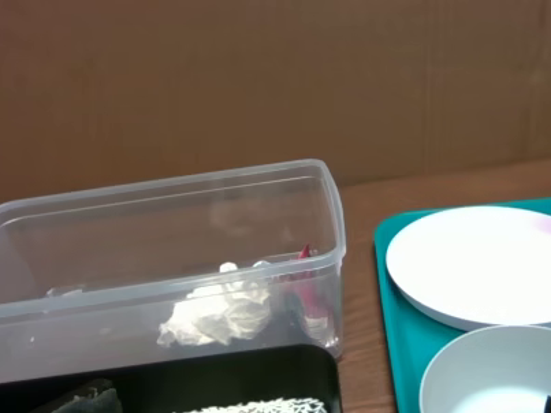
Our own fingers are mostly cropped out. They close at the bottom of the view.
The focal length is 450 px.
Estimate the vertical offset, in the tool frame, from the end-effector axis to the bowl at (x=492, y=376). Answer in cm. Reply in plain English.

The TCP, moving up or down in the gripper's frame to center on the bowl at (x=492, y=376), needs to go 11.8cm down.

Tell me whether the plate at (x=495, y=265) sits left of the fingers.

No.

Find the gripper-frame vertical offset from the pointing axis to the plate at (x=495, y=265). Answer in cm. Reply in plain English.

The TCP, moving up or down in the gripper's frame to center on the plate at (x=495, y=265), needs to go 12.0cm down.

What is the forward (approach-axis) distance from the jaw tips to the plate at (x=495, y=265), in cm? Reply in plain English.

Only counting the approach direction, the plate at (x=495, y=265) is forward of the fingertip plane by 28.3cm.

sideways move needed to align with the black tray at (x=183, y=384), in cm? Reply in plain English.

The arm's lateral step to align the jaws with the black tray at (x=183, y=384) is 9.8cm left.

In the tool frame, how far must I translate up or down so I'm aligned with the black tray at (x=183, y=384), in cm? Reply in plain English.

The up/down offset of the black tray at (x=183, y=384) from the tool axis, in the end effector's frame, is 13.5cm down.

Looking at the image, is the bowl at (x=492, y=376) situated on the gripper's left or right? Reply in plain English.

Relative to my fingers, the bowl at (x=492, y=376) is on my right.

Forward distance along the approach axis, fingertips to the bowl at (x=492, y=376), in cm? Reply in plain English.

The forward distance from the fingertips along the gripper's pointing direction to the bowl at (x=492, y=376) is 13.8cm.

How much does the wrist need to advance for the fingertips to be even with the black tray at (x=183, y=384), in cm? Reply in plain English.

Counting only the direction the gripper points, the black tray at (x=183, y=384) is ahead of the jaw tips by 14.8cm.

